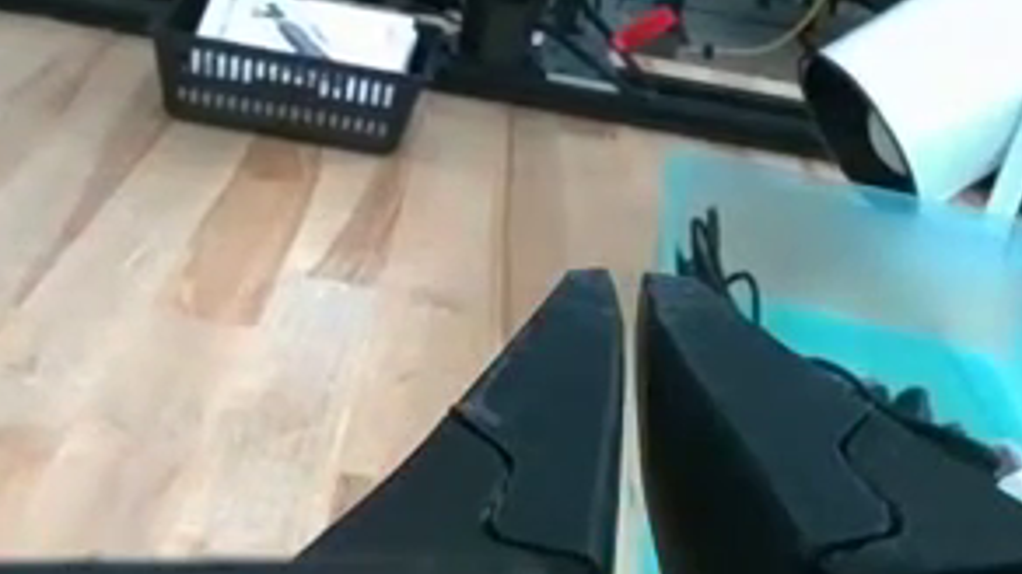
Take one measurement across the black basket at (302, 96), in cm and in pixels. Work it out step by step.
Real span ≈ 14.0 cm
Edges: (156, 46), (418, 93)
Span in the image = √((418 - 156)² + (93 - 46)²) = 266 px
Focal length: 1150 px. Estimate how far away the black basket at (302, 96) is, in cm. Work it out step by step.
Distance = focal length × real span / span in the image = 1150 × 14.0 / 266 = 60.5 cm
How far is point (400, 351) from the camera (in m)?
0.450
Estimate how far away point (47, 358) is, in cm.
40.0
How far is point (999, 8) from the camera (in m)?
0.605
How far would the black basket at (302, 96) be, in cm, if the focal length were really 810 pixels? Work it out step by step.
Distance = focal length × real span / span in the image = 810 × 14.0 / 266 = 42.6 cm
